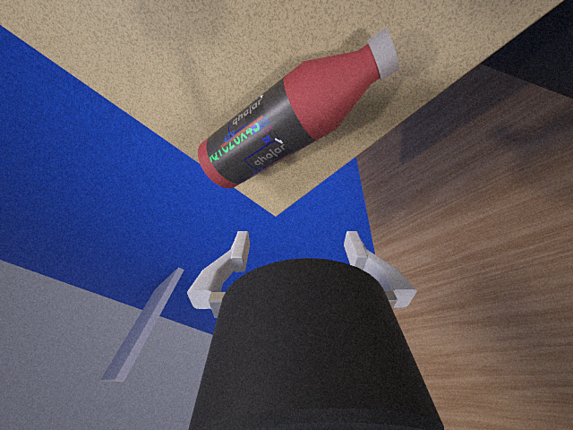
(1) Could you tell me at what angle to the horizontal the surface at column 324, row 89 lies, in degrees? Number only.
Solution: 32
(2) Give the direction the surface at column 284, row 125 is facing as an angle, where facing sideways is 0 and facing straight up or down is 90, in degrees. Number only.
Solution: 82
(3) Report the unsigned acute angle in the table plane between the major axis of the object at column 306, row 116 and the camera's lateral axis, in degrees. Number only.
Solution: 35
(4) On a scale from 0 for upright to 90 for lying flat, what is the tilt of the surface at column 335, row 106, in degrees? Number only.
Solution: 62
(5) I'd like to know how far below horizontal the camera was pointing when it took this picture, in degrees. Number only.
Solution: 45
